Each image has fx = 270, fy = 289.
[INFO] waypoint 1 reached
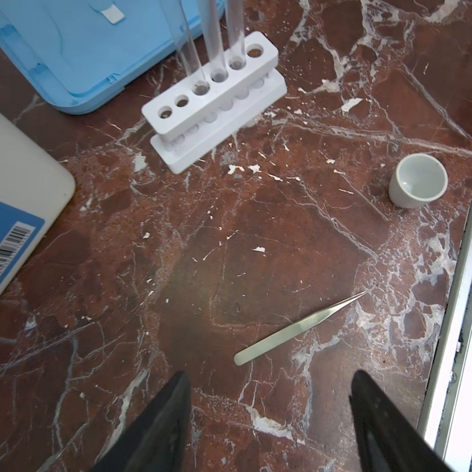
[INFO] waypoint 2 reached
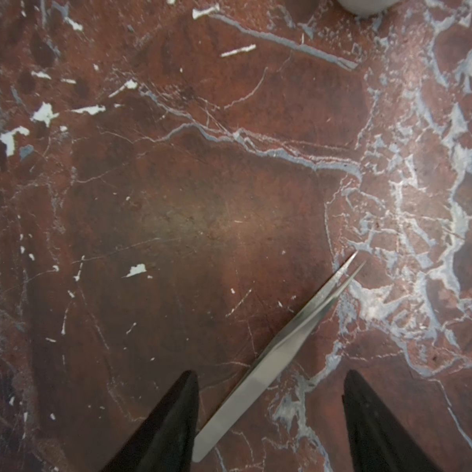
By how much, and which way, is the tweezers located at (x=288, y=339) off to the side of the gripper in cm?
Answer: Right by 0.9 centimetres.
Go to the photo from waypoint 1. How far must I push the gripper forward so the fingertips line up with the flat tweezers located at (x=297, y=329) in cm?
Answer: 11.6 centimetres.
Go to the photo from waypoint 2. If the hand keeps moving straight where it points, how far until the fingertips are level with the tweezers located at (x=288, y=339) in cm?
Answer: 3.0 centimetres.
